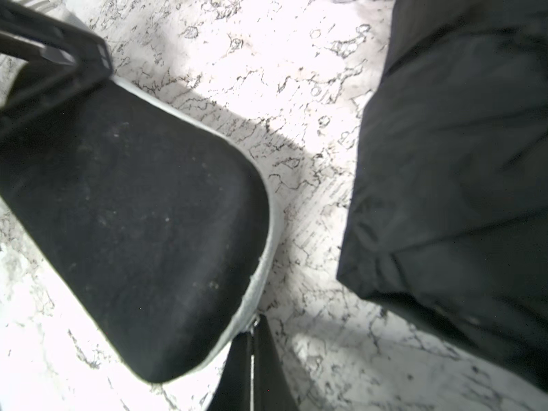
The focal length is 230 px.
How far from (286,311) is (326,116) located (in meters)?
0.09

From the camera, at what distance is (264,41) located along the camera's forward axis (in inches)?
5.24

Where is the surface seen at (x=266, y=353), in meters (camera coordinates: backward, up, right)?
(-0.073, -0.043, -0.003)

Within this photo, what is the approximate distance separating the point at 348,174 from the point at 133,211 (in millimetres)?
92

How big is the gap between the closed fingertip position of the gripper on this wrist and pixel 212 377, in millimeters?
32

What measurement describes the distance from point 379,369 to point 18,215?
0.17 m

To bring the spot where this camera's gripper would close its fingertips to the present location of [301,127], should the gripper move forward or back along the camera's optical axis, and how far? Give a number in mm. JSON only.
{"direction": "forward", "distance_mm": 20}

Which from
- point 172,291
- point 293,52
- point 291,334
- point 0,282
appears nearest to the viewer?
point 172,291

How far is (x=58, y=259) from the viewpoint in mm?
91

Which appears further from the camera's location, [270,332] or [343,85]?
[343,85]

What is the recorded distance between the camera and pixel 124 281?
0.08 meters

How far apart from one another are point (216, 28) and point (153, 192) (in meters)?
0.12

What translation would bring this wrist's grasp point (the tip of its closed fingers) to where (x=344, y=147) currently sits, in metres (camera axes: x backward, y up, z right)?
(-0.013, 0.073, 0.040)

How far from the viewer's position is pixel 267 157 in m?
0.12

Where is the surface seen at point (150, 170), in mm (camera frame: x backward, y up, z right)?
(-87, 13, -49)

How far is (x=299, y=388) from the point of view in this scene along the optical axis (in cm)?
9.5

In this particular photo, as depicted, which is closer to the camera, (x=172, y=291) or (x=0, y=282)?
(x=172, y=291)

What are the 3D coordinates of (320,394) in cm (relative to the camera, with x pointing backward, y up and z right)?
(-9.3, -6.8, 1.7)

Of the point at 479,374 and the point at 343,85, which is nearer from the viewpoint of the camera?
the point at 479,374

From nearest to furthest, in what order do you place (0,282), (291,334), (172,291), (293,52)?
(172,291)
(291,334)
(293,52)
(0,282)

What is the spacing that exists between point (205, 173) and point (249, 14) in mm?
115

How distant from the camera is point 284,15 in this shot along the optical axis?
0.438 ft

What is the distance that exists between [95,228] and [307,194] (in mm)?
93

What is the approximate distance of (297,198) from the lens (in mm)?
110

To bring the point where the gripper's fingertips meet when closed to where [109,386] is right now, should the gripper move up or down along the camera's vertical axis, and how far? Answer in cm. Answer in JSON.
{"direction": "down", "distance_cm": 4.1}

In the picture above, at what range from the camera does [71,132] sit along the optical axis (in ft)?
0.32

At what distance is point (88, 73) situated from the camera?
0.323 feet
